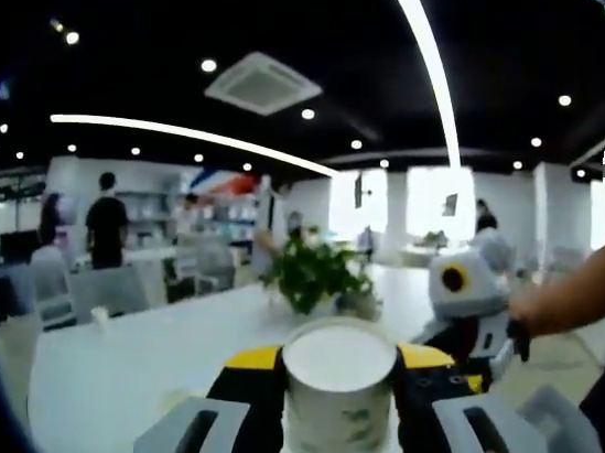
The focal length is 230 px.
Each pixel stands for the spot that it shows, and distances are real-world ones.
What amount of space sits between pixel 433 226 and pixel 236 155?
5223 millimetres

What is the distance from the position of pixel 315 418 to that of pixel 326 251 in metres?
0.774

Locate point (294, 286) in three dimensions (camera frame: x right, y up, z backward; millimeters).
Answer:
(-28, -202, -785)

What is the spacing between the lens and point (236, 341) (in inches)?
26.40

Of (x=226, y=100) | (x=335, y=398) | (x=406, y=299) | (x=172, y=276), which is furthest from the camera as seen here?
(x=172, y=276)

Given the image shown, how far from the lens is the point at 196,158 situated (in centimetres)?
510.2

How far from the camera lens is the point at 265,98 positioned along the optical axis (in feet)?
7.497

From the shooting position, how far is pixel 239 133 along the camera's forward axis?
4.360 metres

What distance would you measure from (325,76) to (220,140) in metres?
2.089

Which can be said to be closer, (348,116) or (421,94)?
(421,94)

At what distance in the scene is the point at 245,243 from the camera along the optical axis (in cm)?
603.1

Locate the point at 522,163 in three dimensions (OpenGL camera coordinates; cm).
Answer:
(482.7, 160.1, -337.9)

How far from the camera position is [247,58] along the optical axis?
5.189 ft

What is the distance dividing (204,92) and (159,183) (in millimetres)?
3192

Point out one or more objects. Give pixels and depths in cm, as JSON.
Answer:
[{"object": "potted plant", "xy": [312, 274], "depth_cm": 73.7}, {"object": "paper cup", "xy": [338, 405], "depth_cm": 7.1}, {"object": "table", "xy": [144, 346], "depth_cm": 55.1}]

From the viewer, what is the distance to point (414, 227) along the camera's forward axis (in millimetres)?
5148

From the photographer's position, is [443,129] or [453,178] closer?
[443,129]

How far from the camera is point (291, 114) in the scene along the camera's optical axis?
355.7 cm
